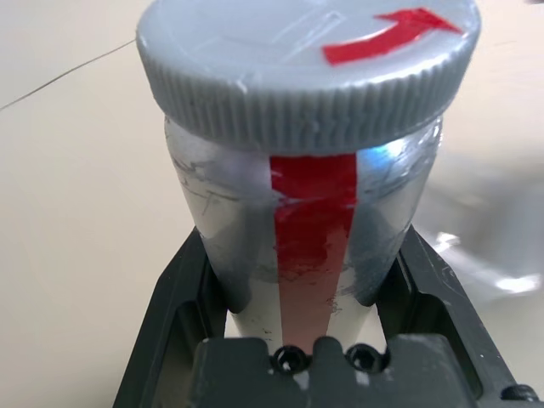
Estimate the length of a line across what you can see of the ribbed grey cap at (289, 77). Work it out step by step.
Actual size ≈ 4.8 cm
Edges: (148, 77), (462, 77)
Size in the image = 462 − 148 = 314 px
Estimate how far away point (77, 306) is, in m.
0.214
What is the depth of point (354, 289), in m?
0.079
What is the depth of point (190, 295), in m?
0.080
